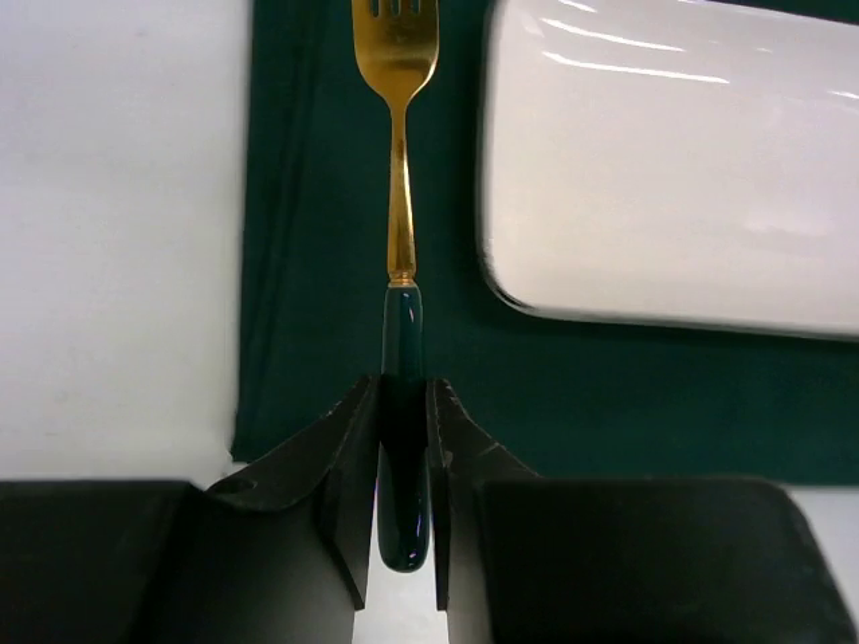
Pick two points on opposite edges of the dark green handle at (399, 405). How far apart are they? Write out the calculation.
Real size ≈ 7.7 cm
Endpoints: (395, 286), (405, 570)
Apparent size = sqrt((405 - 395)^2 + (570 - 286)^2) = 284 px
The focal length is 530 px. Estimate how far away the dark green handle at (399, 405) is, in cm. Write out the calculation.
Distance from the camera = focal length * real size / apparent size = 530 * 7.7 / 284 = 14.4 cm
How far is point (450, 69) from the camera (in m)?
0.250
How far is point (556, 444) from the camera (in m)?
0.240
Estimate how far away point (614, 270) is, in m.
0.237
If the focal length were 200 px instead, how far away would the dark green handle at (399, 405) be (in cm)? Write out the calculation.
Distance from the camera = focal length * real size / apparent size = 200 * 7.7 / 284 = 5.4 cm
